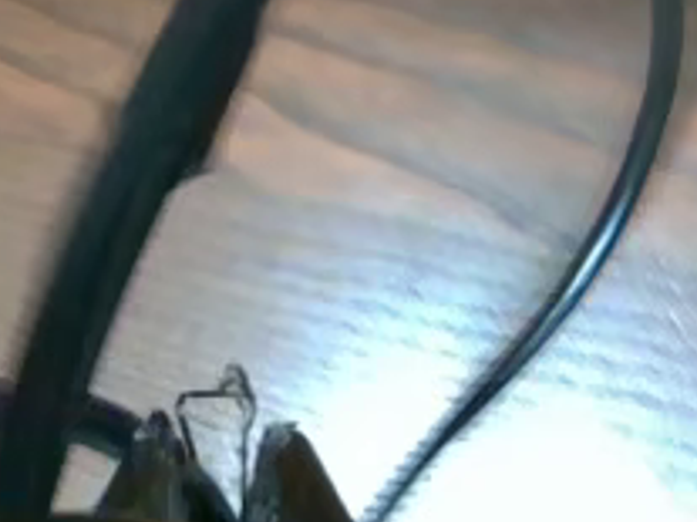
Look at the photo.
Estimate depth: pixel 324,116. 23.1 cm
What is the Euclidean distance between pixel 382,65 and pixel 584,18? 4.1 cm
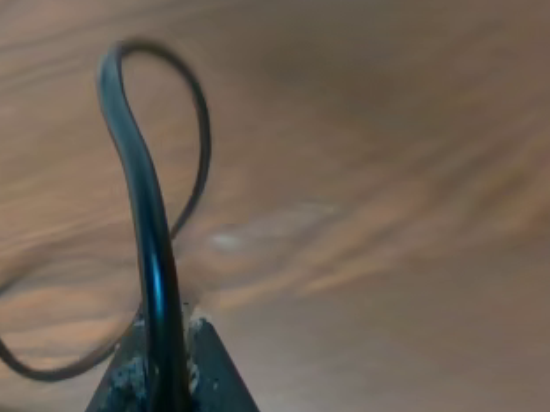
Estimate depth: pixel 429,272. 36.3 cm
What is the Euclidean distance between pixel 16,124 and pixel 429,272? 29.1 cm
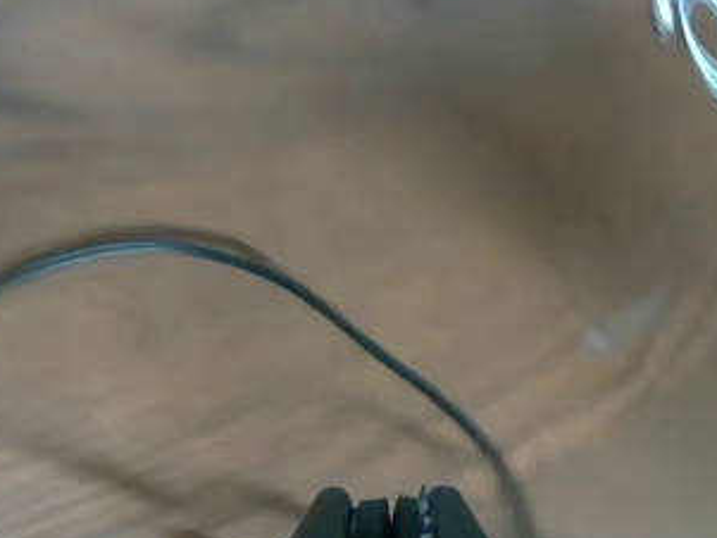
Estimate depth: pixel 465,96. 41.7 cm
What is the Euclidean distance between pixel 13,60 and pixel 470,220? 22.0 cm
